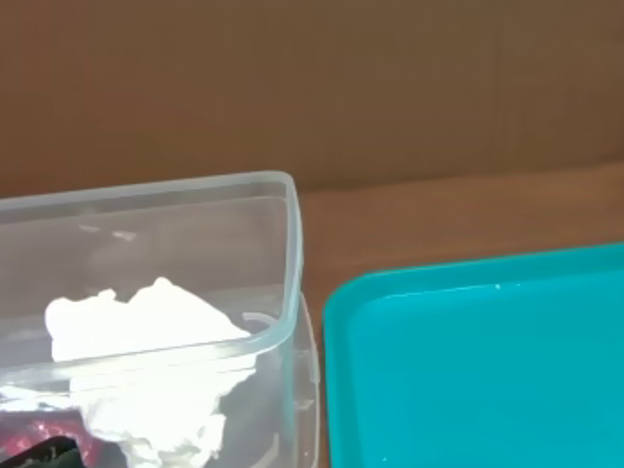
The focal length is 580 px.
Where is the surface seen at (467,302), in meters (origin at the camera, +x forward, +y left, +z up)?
(0.408, -0.113, -0.050)

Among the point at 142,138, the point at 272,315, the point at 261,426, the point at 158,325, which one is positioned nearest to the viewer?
the point at 261,426

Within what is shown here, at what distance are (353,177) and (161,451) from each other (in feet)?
1.295

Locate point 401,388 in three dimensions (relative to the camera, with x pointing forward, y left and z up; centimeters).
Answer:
(34.0, -5.4, -9.3)

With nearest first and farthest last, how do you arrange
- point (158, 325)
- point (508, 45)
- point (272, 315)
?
point (158, 325) < point (272, 315) < point (508, 45)

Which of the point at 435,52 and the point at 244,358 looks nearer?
the point at 244,358

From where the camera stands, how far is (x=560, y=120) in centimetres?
58.4

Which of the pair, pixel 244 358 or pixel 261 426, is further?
pixel 261 426

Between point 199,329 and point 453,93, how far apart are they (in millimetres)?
367

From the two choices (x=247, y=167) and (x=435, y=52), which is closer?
(x=435, y=52)

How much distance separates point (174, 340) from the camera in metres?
0.331

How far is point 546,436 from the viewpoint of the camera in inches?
11.48

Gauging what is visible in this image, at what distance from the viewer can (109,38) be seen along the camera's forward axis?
567mm

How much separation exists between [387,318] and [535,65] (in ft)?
1.053

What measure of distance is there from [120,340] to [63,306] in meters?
0.067

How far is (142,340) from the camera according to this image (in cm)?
33.1

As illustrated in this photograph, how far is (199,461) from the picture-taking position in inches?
11.36

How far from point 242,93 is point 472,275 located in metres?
0.298

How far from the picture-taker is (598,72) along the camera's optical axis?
0.561 meters

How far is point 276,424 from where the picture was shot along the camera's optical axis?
279mm

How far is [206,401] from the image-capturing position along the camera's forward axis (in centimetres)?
26.2

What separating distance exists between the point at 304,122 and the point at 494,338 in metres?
0.315

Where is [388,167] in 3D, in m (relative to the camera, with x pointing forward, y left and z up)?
(0.614, -0.083, 0.070)
